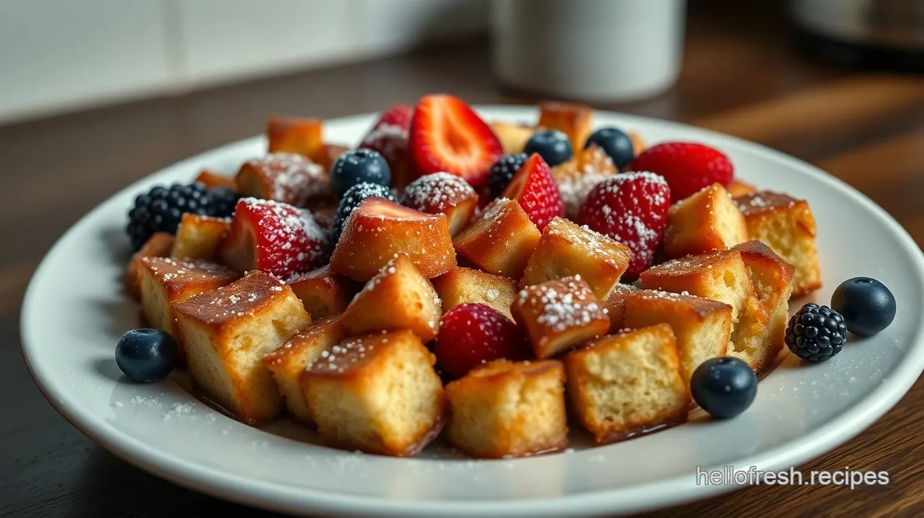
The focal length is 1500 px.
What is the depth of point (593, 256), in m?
0.334
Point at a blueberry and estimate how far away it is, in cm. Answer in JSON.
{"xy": [723, 387], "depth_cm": 30.8}
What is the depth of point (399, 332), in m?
0.315
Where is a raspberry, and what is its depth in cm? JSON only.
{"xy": [629, 215], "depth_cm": 36.1}
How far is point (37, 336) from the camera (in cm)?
34.0
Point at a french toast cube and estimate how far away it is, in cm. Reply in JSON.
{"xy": [240, 342], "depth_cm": 32.5}
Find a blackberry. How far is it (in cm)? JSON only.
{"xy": [164, 210], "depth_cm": 38.8}
